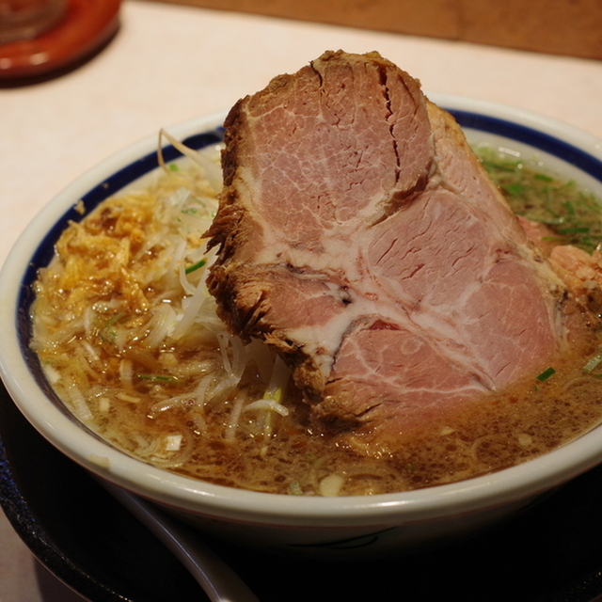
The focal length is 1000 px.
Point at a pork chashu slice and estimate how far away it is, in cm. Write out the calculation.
Location: (375, 248)
Edge pixels: (262, 90), (480, 395)
Span in the image = √((480 - 262)² + (395 - 90)²) = 375 px
Real span ≈ 11.0 cm
Distance = focal length × real span / span in the image = 1000 × 11.0 / 375 = 29.3 cm
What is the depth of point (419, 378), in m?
0.283
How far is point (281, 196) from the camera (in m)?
0.291
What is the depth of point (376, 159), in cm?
29.8
